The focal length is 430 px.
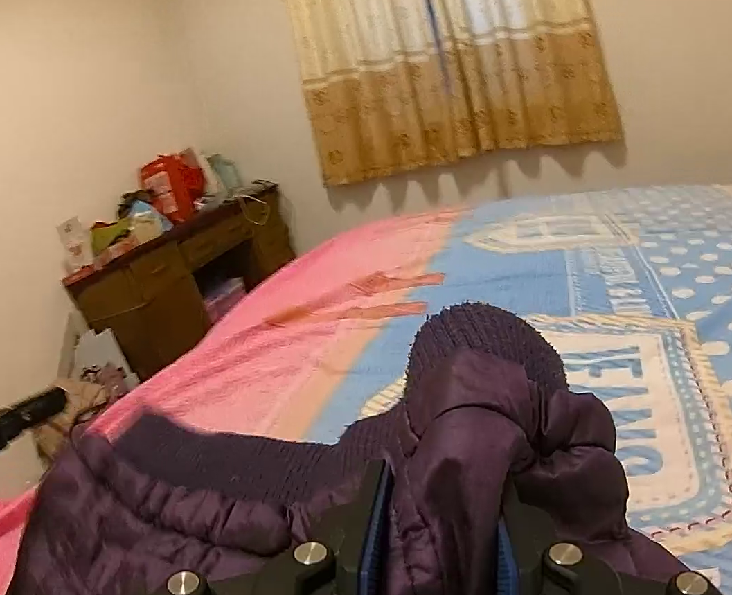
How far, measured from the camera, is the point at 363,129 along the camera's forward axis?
6.508 feet

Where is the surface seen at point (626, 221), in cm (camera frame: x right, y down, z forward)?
(51.6, -17.3, 74.6)

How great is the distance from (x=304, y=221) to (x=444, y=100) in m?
1.01

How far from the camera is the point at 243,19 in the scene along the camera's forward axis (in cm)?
199.6

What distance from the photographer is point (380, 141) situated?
1.98 m

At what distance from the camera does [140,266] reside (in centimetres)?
151.2

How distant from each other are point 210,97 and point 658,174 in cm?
241.5

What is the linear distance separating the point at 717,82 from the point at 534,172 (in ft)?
3.35

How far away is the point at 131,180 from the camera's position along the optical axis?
6.600ft

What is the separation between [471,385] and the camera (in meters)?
0.11

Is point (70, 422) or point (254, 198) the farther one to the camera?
point (254, 198)

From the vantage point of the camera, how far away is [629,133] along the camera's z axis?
1.54m

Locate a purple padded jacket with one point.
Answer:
(166,508)

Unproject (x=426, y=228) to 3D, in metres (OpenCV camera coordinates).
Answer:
(0.148, -0.174, 1.053)

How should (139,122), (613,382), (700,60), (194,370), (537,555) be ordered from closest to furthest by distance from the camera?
(537,555) → (613,382) → (194,370) → (700,60) → (139,122)

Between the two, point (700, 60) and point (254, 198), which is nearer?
point (700, 60)

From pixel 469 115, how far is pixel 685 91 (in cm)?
100.7

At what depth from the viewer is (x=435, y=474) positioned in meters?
0.09
